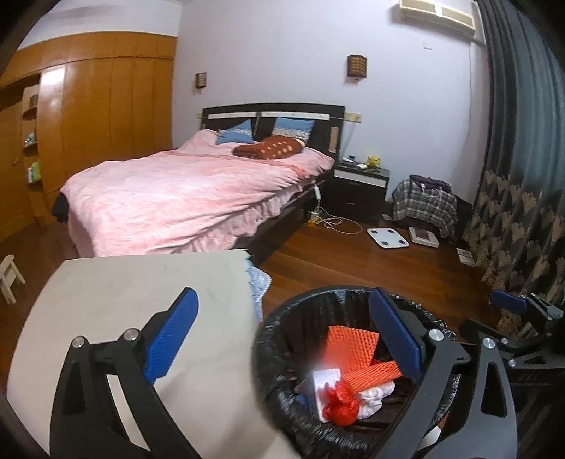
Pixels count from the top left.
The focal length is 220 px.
**Question:** Roughly how much farther back than the surface at (311,230) is the surface at (390,207)? Give it in m. Just the number.
**Answer:** 0.31

**Question:** How far is the surface at (255,309) from where the picture was taken? Give it in m. Just the number.
**Answer:** 0.38

**Question:** Distance between the surface at (409,303) and the surface at (311,230) please
Give it in m. Just the number.
**Answer:** 1.34

**Question:** Estimate, in the real 3D scene, the distance from the surface at (390,207) to the surface at (289,265). Give it in m. Just the number.
**Answer:** 1.34

**Question:** In this picture, how far from the camera is the surface at (289,265)? Give it in m. Just the number.
**Answer:** 1.29

**Question:** Ranking the surface at (191,225) and the surface at (296,249) by distance from the camera, which comes out farther?
**Answer:** surface at (296,249)

**Question:** How far is it from the surface at (296,249) over to the surface at (255,309)? Give it in m. Just the number.
**Answer:** 1.08

**Question:** distance from camera to the surface at (409,303)? Give it in m. Just the number.
**Answer:** 0.37

